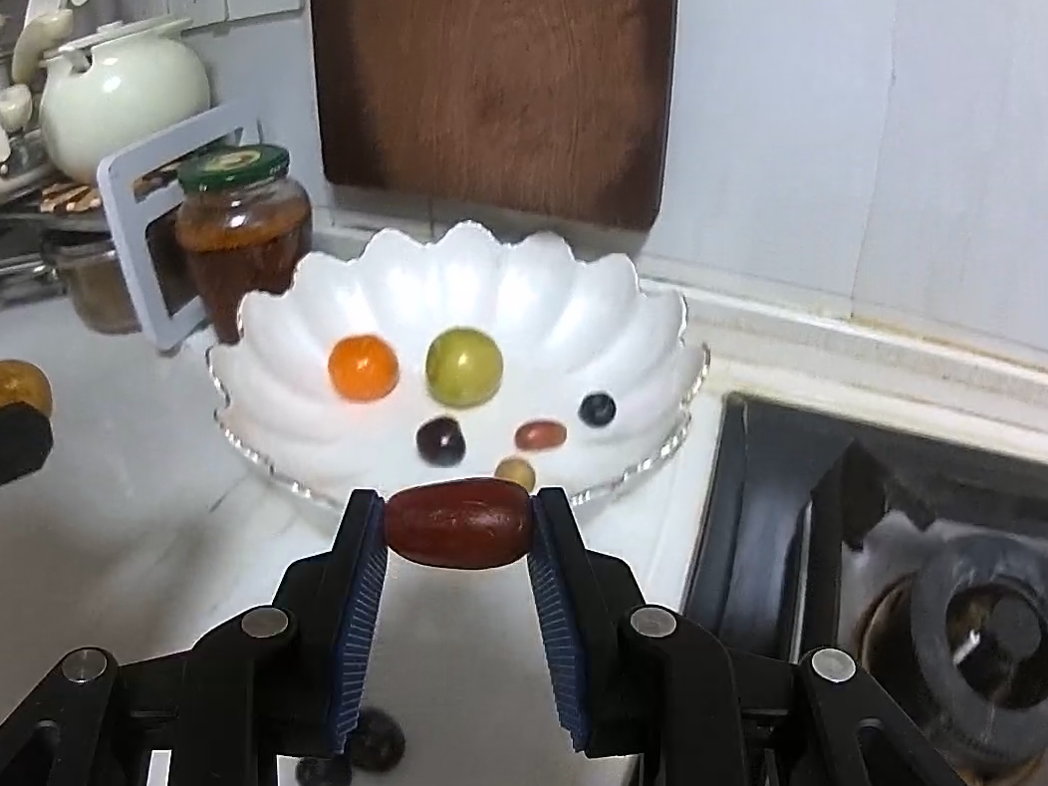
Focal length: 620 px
If a sideways scanning beam hits the green lid after the blueberry, is it travelling toward the right or left?
(A) left (B) right
=> A
Suppose the blueberry is dragged straight away from the teapot. Which way does it move in the camera's view, left or right?
(A) left (B) right
=> B
If the hand sits mid-frame, which side of it, left or right, has more room to spare because of the green lid?
(A) right (B) left
=> A
Reading the picture as a north-up map, is the teapot further south than the orange fruit near (364, 366)?
(A) no (B) yes
=> A
First claim: the blueberry is nearer the camera than the long dark-red date. Second claim: the long dark-red date is nearer the camera than the blueberry. Which is true, the second claim or the first claim?
(A) the second claim (B) the first claim
=> A
Going from the top of the image toward the bottom, which do you get to later: the long dark-red date or the teapot?
(A) the long dark-red date (B) the teapot
=> A
